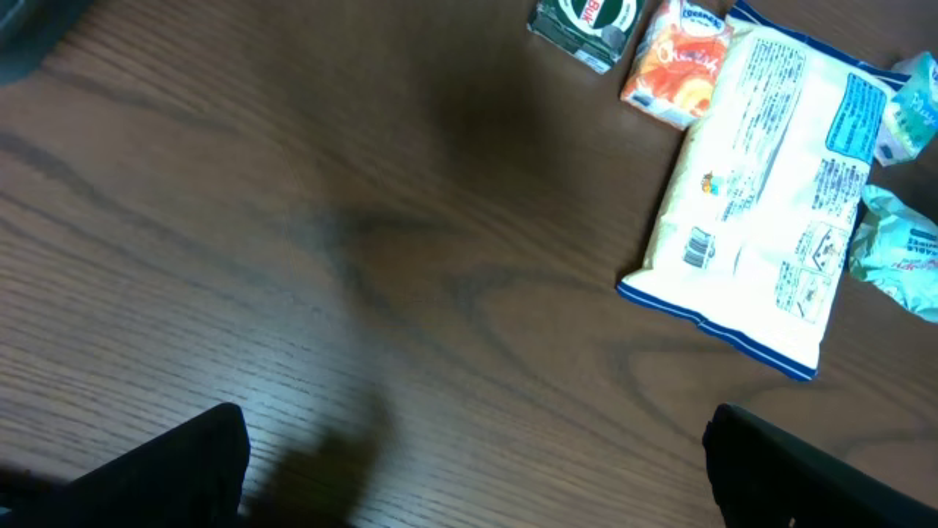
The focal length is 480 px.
Q1. Tell me the sideways distance I'd have to cover to line up with the teal pouch at <894, 255>.
A) 29.5 cm to the left
B) 29.5 cm to the right
A1. B) 29.5 cm to the right

Q2. Tool tip moves 10 cm along its heading. Still short of the teal pouch at <894, 255> afterwards?
A) Yes
B) No
A2. A) Yes

